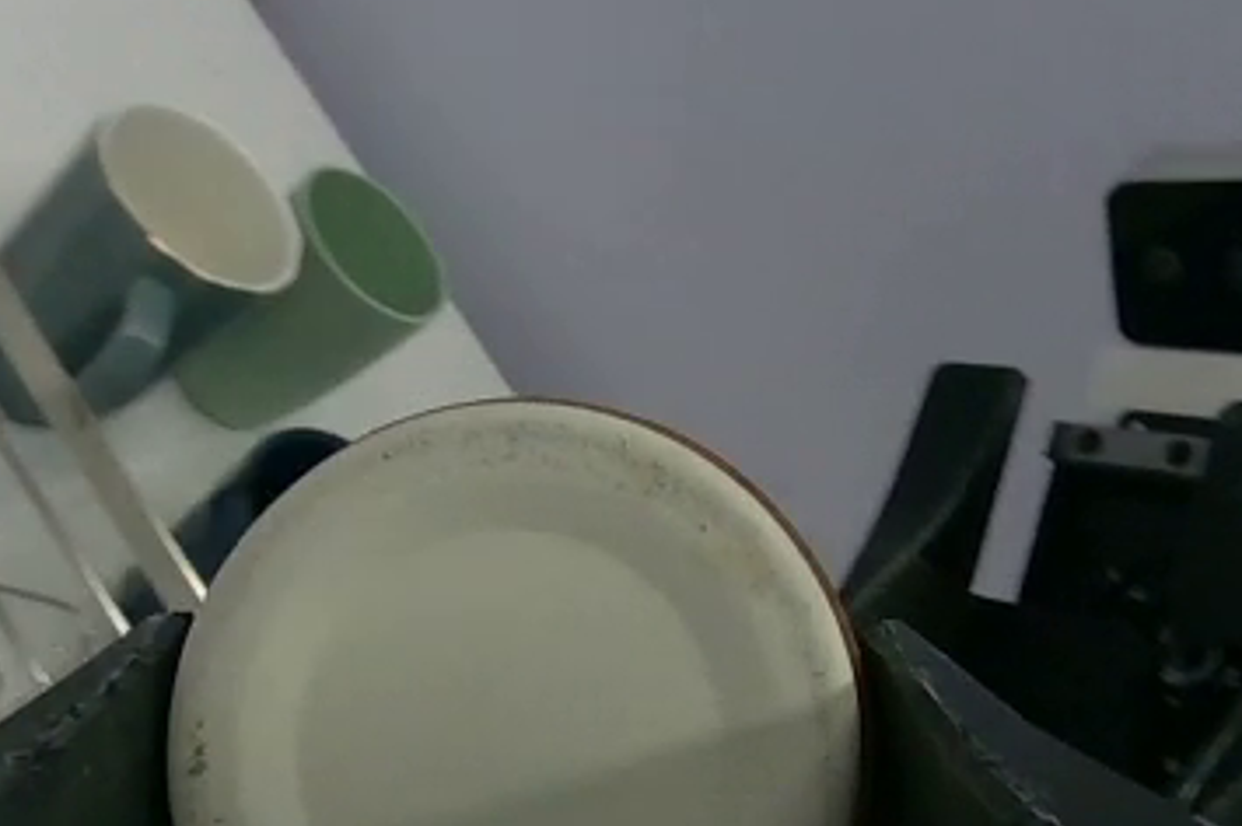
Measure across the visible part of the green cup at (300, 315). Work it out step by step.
Actual size: about 12.1 cm
Opposite edges: (203, 413), (404, 213)
Size in the image = sqrt((404 - 203)^2 + (413 - 213)^2) = 284 px
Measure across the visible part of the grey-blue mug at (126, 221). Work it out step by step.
Actual size: about 6.9 cm
Opposite edges: (78, 155), (206, 331)
Size in the image = sqrt((206 - 78)^2 + (331 - 155)^2) = 218 px
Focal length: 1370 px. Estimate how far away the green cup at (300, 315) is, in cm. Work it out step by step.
Distance = focal length * actual size / size in the image = 1370 * 12.1 / 284 = 58.4 cm
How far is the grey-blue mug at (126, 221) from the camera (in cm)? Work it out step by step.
Distance = focal length * actual size / size in the image = 1370 * 6.9 / 218 = 43.4 cm
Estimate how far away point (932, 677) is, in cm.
12.2
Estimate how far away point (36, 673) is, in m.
0.448
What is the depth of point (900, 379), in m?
0.762
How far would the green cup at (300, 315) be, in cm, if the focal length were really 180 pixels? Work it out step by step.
Distance = focal length * actual size / size in the image = 180 * 12.1 / 284 = 7.7 cm
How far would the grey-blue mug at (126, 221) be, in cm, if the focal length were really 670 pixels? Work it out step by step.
Distance = focal length * actual size / size in the image = 670 * 6.9 / 218 = 21.2 cm
